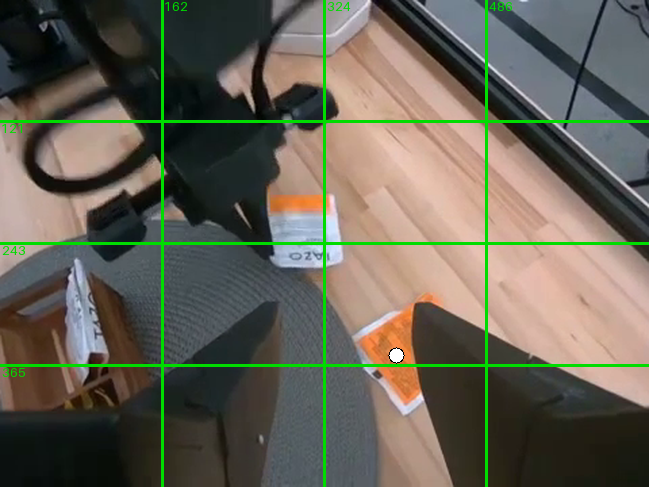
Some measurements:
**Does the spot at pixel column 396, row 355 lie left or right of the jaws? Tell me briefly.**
right

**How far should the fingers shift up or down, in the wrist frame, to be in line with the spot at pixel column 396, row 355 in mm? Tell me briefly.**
Should be 131 millimeters down.

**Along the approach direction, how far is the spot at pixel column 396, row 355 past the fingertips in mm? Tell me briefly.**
About 177 millimeters.

